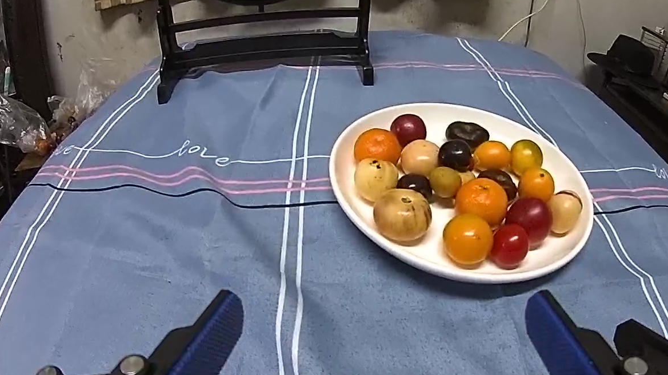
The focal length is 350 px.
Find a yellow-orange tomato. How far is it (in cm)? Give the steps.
Location: (467, 233)
Edges: (443, 239), (492, 239)
Size in pixels = 492 - 443 = 49 px
Physical size: about 3.7 cm
Distance = focal length * physical size / size in pixels = 350 * 3.7 / 49 = 26.4 cm
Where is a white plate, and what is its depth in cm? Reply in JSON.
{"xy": [565, 245], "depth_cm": 26.6}
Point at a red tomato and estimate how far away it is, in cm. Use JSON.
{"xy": [511, 240], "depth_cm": 25.2}
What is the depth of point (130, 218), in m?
0.270
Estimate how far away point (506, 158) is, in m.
0.344
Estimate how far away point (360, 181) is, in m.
0.295
